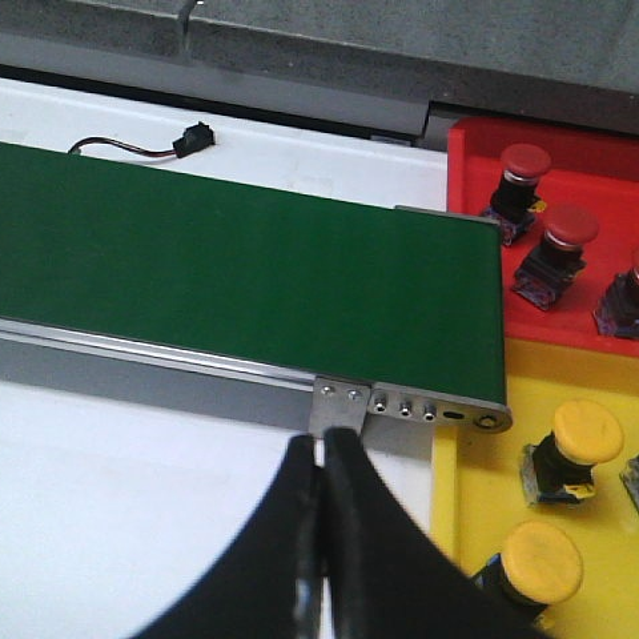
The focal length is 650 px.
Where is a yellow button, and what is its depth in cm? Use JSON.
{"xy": [541, 559], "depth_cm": 31.0}
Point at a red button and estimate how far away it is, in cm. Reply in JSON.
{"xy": [526, 160], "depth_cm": 50.1}
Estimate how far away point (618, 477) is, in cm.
42.2
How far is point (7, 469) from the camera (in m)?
0.399
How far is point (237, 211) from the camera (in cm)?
45.3
